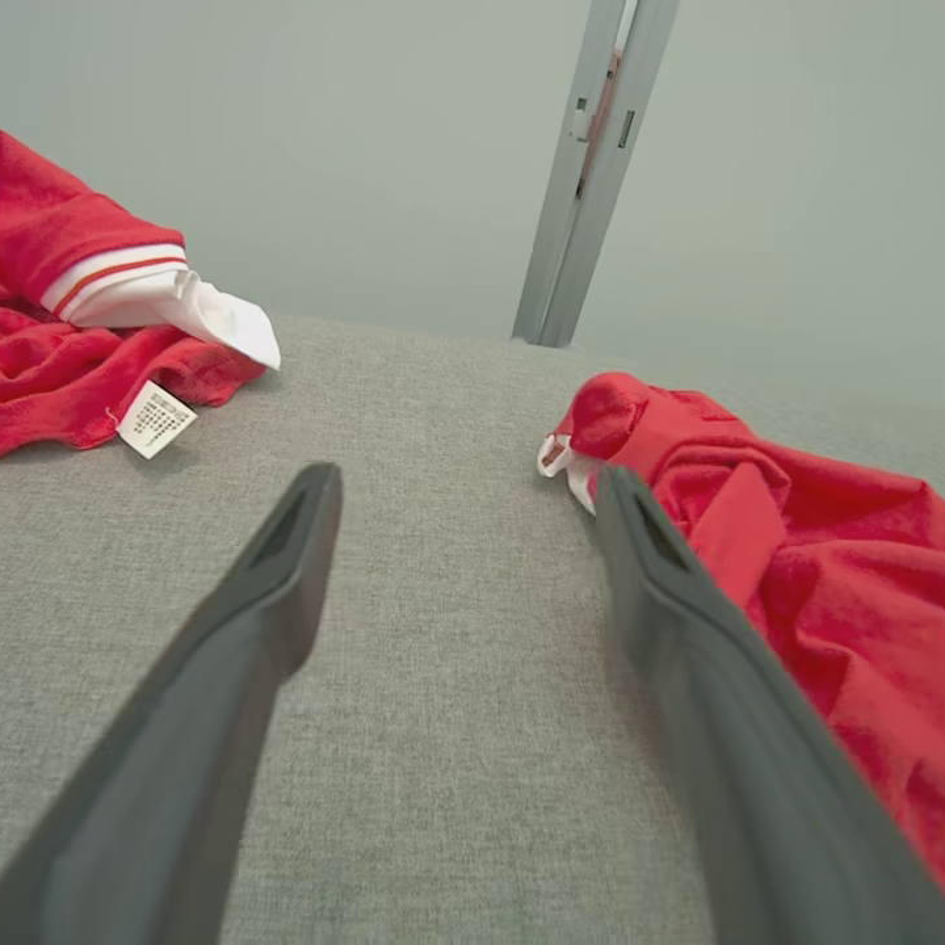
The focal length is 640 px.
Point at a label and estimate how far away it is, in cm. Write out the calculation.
Position in the image: (154, 421)
Opposite edges: (131, 446), (173, 397)
Size in pixels = sqrt((173 - 131)^2 + (446 - 397)^2) = 65 px
Physical size ≈ 2.6 cm
Distance from the camera = focal length * physical size / size in pixels = 640 * 2.6 / 65 = 25.6 cm
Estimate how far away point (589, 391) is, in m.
0.268
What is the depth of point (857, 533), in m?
0.247
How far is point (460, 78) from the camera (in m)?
0.613
